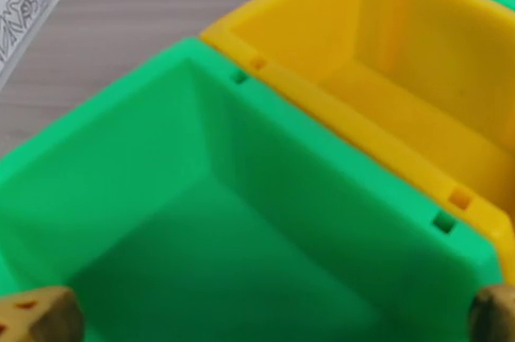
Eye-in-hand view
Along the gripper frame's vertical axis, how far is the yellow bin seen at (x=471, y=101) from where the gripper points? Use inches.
down by 0.8 inches
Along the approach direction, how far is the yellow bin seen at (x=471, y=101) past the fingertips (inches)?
5.9 inches
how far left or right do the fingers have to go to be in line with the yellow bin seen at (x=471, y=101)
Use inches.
right by 4.6 inches
